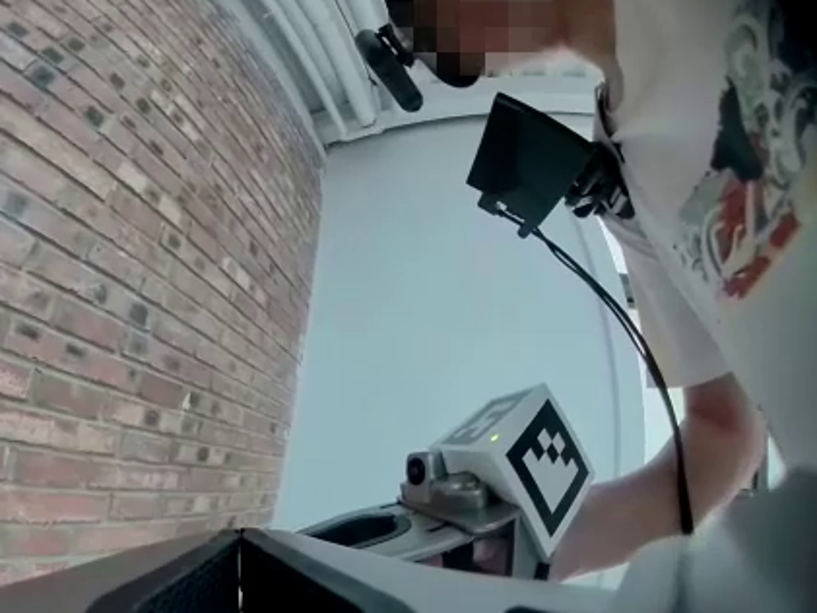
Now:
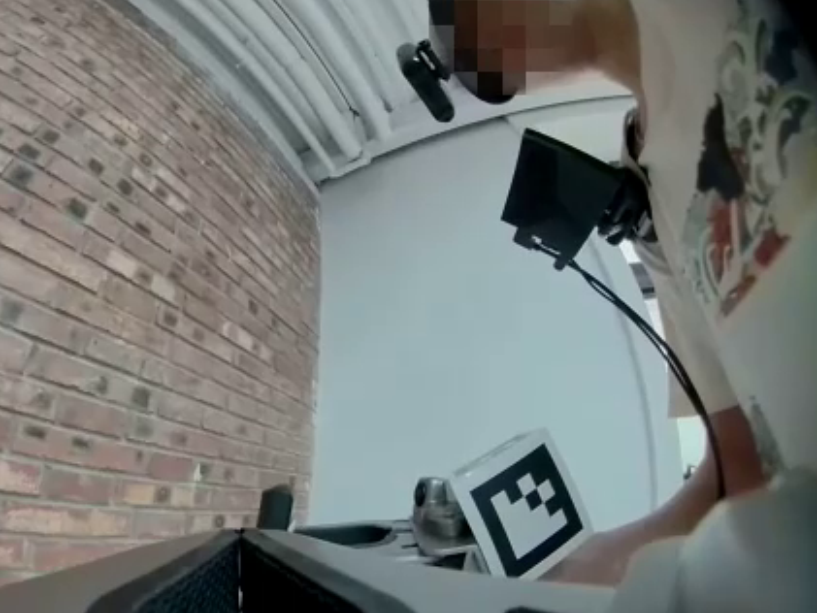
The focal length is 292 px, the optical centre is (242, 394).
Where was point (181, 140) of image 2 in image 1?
[201, 74]
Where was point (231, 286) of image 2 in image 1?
[235, 223]
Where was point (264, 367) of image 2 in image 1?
[259, 310]
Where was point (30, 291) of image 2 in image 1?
[38, 187]
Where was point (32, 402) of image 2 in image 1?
[27, 300]
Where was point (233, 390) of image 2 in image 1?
[228, 326]
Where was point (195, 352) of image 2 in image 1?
[194, 279]
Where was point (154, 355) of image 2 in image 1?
[155, 274]
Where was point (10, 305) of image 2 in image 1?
[16, 198]
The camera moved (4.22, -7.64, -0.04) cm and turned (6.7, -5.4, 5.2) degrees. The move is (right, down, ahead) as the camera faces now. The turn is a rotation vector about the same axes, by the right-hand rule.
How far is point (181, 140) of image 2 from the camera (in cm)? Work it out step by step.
In image 1: (201, 74)
Lens distortion: too large to triangulate
Depth ≈ 66.6 cm
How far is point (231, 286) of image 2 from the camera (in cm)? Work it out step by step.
In image 1: (235, 223)
Lens distortion: too large to triangulate
Depth ≈ 77.5 cm
